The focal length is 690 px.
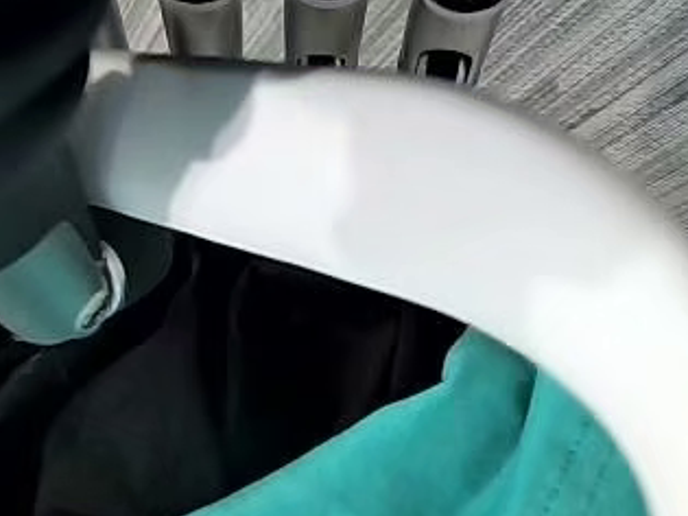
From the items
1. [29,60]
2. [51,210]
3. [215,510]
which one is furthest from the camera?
[215,510]

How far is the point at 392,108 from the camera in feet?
0.26

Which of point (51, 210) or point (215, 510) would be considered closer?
point (51, 210)

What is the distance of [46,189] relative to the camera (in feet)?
0.24

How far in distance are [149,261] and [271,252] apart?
0.03 meters

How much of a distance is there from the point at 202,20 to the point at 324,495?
0.301 feet

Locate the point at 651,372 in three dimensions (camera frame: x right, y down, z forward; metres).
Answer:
(0.033, 0.012, 0.079)

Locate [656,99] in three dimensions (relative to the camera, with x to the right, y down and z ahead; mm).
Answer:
(284, -146, 680)

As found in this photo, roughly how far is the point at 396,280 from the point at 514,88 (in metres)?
0.73

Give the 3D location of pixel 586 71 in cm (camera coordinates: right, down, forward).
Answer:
(23.6, -18.4, 72.1)

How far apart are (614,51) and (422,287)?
69.5 centimetres

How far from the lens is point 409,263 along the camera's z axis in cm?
8.2

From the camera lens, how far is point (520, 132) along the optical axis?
79 mm

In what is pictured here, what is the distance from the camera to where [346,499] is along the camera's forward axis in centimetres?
12.5

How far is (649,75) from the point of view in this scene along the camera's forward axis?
0.68 metres

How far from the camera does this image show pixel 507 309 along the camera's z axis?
3.17 inches

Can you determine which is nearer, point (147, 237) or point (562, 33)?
point (147, 237)

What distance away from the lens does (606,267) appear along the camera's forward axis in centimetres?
7.7

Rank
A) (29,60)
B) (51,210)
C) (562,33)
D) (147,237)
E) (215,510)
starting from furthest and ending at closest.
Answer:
(562,33) → (215,510) → (147,237) → (51,210) → (29,60)

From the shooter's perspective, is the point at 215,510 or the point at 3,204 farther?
the point at 215,510

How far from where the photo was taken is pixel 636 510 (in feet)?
0.41
